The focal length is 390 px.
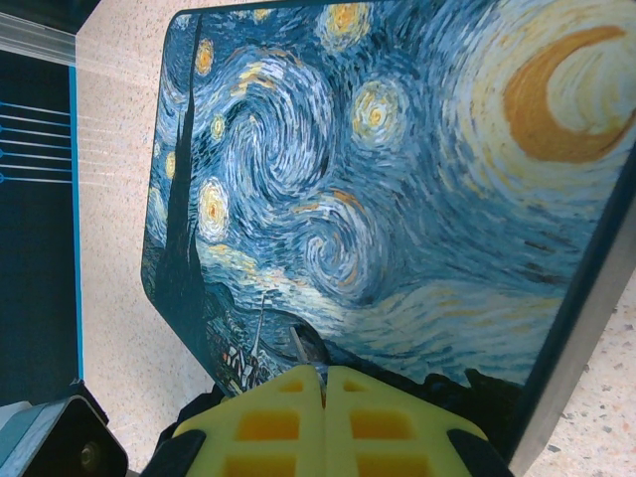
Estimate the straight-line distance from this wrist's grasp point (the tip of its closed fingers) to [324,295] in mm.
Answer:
22

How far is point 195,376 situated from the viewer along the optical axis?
320mm

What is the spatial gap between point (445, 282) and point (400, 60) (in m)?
0.046

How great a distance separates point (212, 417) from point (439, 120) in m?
0.068

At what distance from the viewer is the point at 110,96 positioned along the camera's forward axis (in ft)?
1.495

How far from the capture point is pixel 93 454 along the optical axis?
0.142m

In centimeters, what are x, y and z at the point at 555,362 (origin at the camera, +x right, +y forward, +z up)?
(3.9, 6.3, -2.0)

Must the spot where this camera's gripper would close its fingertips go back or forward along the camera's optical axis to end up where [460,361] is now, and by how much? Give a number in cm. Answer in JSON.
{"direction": "back", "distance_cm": 1.9}

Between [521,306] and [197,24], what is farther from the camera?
[197,24]

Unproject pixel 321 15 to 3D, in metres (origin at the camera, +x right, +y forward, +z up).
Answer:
(0.000, 0.096, 0.056)

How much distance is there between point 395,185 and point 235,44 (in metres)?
0.078

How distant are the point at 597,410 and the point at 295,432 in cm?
10.8

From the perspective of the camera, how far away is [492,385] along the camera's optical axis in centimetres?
6.9

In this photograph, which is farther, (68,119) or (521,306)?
(68,119)

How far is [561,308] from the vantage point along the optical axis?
62mm

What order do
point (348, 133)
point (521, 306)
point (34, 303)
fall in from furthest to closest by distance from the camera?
point (34, 303) → point (348, 133) → point (521, 306)

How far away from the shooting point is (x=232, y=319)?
0.131m

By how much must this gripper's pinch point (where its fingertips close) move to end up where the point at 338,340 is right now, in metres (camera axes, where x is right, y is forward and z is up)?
(0.003, 0.003, 0.011)

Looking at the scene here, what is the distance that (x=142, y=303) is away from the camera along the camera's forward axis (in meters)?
0.402

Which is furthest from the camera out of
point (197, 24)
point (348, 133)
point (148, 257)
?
point (148, 257)

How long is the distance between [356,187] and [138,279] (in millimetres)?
378

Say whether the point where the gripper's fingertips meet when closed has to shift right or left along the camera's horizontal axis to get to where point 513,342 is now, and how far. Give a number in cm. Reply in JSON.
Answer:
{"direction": "right", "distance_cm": 3.2}

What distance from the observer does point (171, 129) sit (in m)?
0.160

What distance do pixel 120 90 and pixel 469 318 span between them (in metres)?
0.475

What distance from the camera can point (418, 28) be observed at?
0.077m

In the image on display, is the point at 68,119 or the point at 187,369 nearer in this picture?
the point at 187,369

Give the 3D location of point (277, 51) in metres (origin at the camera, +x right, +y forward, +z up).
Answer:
(-0.012, 0.108, 0.054)
